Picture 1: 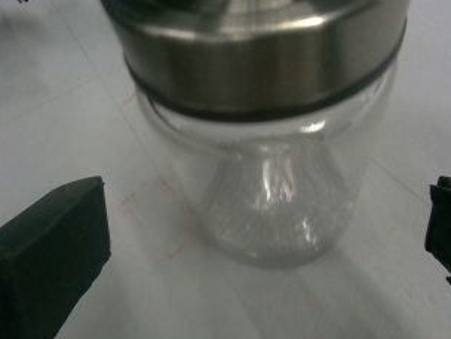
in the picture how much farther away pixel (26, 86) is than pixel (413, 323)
Roughly 13.0 cm.
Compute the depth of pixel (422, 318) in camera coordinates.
Roughly 11.7 cm.
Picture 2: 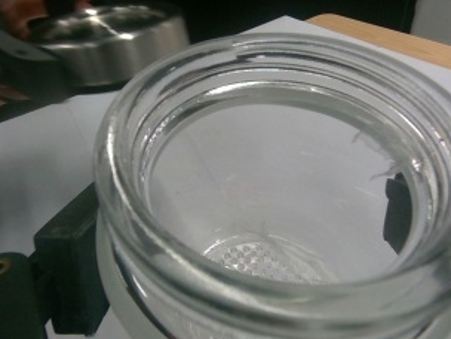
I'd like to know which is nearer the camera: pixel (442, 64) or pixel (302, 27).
Pixel (442, 64).
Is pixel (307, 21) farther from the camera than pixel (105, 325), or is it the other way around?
Pixel (307, 21).
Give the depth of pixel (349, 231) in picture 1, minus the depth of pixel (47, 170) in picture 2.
-20.3 cm.
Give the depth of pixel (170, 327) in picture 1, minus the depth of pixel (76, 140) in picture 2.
-24.5 cm.
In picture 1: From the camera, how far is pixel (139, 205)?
Roughly 16.9 cm.
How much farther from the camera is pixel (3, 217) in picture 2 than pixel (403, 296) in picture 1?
18.0 cm.
